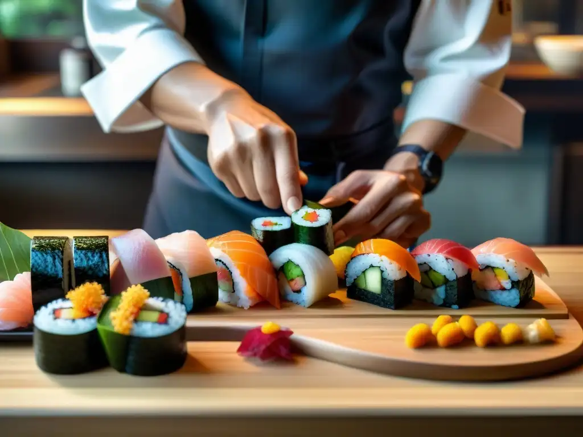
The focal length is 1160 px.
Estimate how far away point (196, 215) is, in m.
1.27
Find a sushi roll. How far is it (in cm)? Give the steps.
Pixel: (70, 333)
Edges: (56, 373), (87, 283)
Span in pixels = √((87 - 56)² + (373 - 283)²) = 95 px
Real span ≈ 7.2 cm
Distance from the camera = focal length × real span / span in pixels = 1160 × 7.2 / 95 = 87.9 cm
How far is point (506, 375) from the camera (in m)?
0.87
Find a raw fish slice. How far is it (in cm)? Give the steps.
Pixel: (249, 263)
Edges: (225, 234), (280, 306)
Span in pixels = √((280 - 225)² + (306 - 234)²) = 91 px
Real span ≈ 7.7 cm
Distance from the camera = focal length × real span / span in pixels = 1160 × 7.7 / 91 = 98.2 cm
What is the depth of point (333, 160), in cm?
123.0
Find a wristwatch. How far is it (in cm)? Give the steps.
Pixel: (425, 165)
Edges: (408, 144), (438, 183)
Span in pixels = √((438 - 408)² + (183 - 144)²) = 49 px
Real span ≈ 5.1 cm
Distance from the camera = focal length × real span / span in pixels = 1160 × 5.1 / 49 = 120.7 cm
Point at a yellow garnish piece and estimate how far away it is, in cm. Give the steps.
Pixel: (128, 309)
Edges: (116, 332), (141, 285)
Span in pixels = √((141 - 116)² + (332 - 285)²) = 53 px
Real span ≈ 3.9 cm
Distance from the camera = focal length × real span / span in pixels = 1160 × 3.9 / 53 = 85.4 cm
